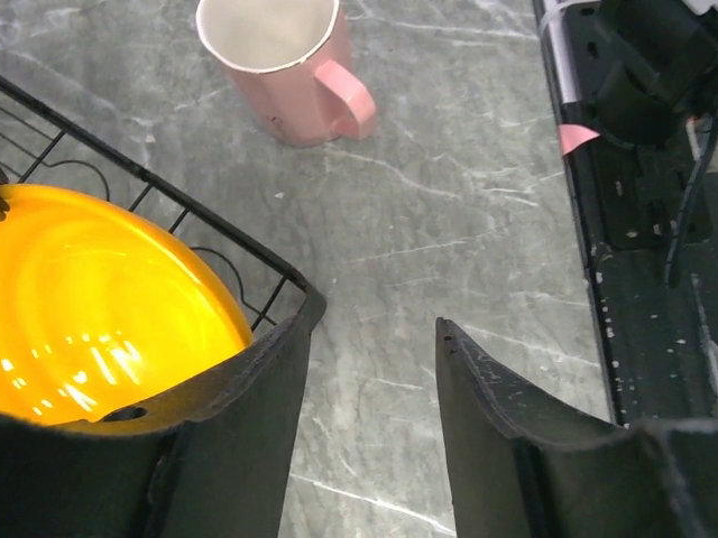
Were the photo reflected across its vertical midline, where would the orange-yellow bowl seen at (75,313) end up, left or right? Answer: Right
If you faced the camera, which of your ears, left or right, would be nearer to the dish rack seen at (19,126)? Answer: Right
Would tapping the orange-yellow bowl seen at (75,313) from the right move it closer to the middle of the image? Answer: No
